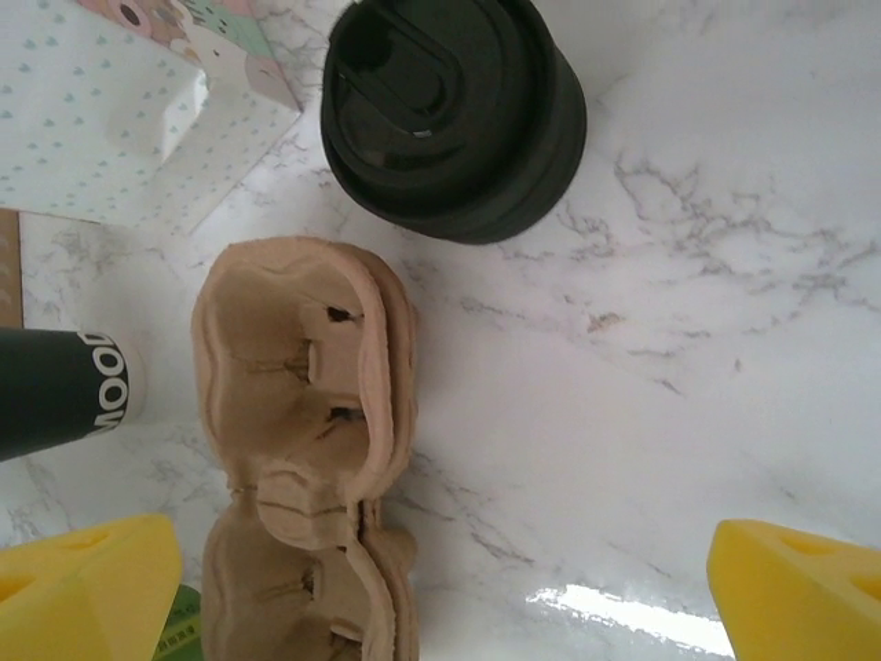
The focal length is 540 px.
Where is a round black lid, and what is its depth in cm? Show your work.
Pixel: (430, 79)
Endpoints: (324, 108), (532, 108)
Size in the image = 532 - 324 = 208 px
Actual size ≈ 7.2 cm
Depth = focal length · actual size / size in the image = 540 · 7.2 / 208 = 18.7 cm
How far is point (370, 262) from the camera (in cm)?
20.1
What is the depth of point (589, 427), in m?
0.21
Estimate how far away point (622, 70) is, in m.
0.20
